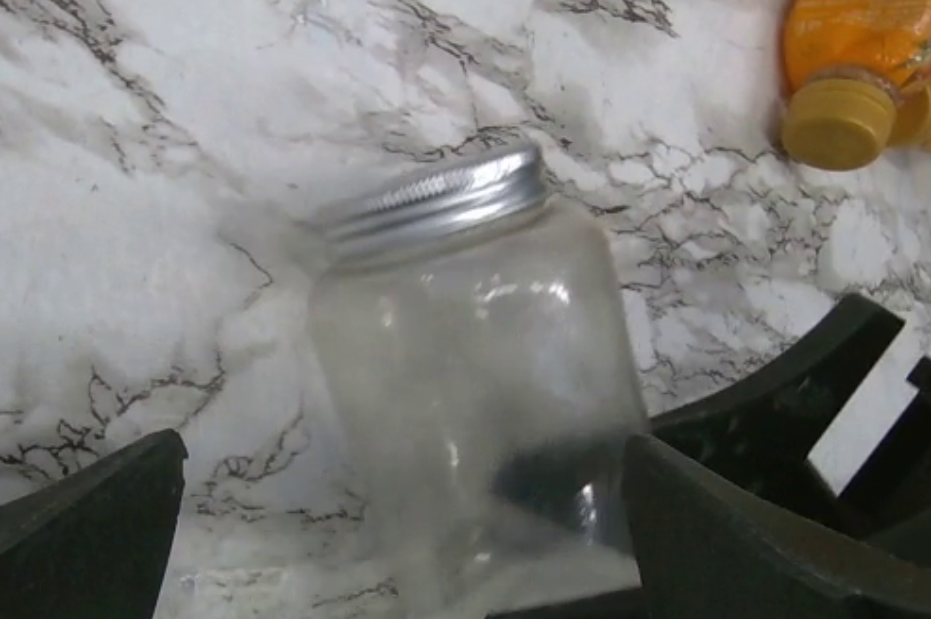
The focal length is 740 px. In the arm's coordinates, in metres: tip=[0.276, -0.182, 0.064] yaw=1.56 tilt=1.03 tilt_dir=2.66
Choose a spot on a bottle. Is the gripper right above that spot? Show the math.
Bottle: pixel (884, 4)
Where the gripper would land: (286, 432)
Gap right in the picture: about 0.232 m
Gap up in the picture: about 0.159 m
Picture right, in the arm's axes = (cos(yaw), sin(yaw)) = (cos(1.56), sin(1.56)) = (0.011, 1.000)
Picture up, in the arm's axes = (-sin(yaw), cos(yaw)) = (-1.000, 0.011)
Move = gap right * picture right + gap up * picture up = 0.232 * (0.011, 1.000) + 0.159 * (-1.000, 0.011) = (-0.156, 0.234) m
Target = tip + move = (0.276, -0.182) + (-0.156, 0.234) = (0.120, 0.052) m
Length of the move = sqrt((-0.156)^2 + 0.234^2) = 0.281 m
Lined up (within 0.02 m)? 0.281 >= 0.02, so no
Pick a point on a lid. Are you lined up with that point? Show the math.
Lid: pixel (439, 199)
Where the gripper would land: (286, 432)
Gap right in the picture: about 0.028 m
Gap up in the picture: about 0.059 m
Picture right, in the arm's axes = (cos(yaw), sin(yaw)) = (cos(1.56), sin(1.56)) = (0.011, 1.000)
Picture up, in the arm's axes = (-sin(yaw), cos(yaw)) = (-1.000, 0.011)
Move = gap right * picture right + gap up * picture up = 0.028 * (0.011, 1.000) + 0.059 * (-1.000, 0.011) = (-0.059, 0.029) m
Target = tip + move = (0.276, -0.182) + (-0.059, 0.029) = (0.217, -0.153) m
Length of the move = sqrt((-0.059)^2 + 0.029^2) = 0.066 m
Lined up (within 0.02 m)? 0.066 >= 0.02, so no
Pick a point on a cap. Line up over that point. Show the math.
Cap: pixel (930, 108)
Where the gripper would land: (286, 432)
Gap right in the picture: about 0.299 m
Gap up in the picture: about 0.133 m
Picture right, in the arm's axes = (cos(yaw), sin(yaw)) = (cos(1.56), sin(1.56)) = (0.011, 1.000)
Picture up, in the arm's axes = (-sin(yaw), cos(yaw)) = (-1.000, 0.011)
Move = gap right * picture right + gap up * picture up = 0.299 * (0.011, 1.000) + 0.133 * (-1.000, 0.011) = (-0.130, 0.300) m
Target = tip + move = (0.276, -0.182) + (-0.130, 0.300) = (0.146, 0.118) m
Length of the move = sqrt((-0.130)^2 + 0.300^2) = 0.327 m
Lined up before the move (within 0.02 m)? 0.327 >= 0.02, so no
